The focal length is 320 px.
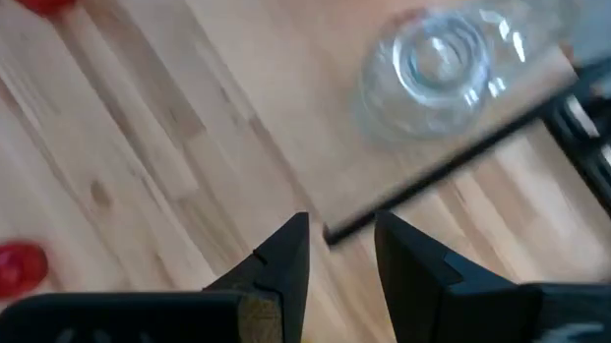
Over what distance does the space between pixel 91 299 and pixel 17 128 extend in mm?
488

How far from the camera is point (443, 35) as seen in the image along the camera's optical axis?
206 millimetres

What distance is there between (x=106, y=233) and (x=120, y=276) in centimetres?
5.4

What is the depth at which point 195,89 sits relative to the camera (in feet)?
1.236

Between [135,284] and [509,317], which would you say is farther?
[135,284]

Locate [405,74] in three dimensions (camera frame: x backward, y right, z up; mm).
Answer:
(-214, 68, 66)

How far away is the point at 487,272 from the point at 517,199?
1.150 ft

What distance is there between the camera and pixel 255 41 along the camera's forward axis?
22.3 centimetres

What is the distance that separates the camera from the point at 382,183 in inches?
8.55

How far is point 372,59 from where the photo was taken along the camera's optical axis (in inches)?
8.54

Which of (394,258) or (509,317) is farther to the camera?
(394,258)

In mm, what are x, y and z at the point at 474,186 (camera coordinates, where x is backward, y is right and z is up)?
(-355, 191, -17)

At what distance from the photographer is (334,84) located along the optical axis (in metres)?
0.219

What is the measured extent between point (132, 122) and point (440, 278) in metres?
0.404

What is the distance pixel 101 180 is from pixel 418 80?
1.218 ft

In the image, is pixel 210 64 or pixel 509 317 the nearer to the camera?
pixel 509 317

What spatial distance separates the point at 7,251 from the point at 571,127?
25.10 inches

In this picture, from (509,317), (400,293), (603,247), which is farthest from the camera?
(603,247)

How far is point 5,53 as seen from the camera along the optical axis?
1.288ft

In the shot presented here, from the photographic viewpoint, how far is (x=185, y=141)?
37.8cm

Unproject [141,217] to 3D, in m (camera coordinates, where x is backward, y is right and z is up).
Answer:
(-0.383, -0.195, -0.055)

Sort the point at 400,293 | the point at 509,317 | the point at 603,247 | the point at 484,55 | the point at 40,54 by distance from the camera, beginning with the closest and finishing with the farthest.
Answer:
1. the point at 509,317
2. the point at 400,293
3. the point at 484,55
4. the point at 603,247
5. the point at 40,54

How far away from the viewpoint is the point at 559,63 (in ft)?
0.676
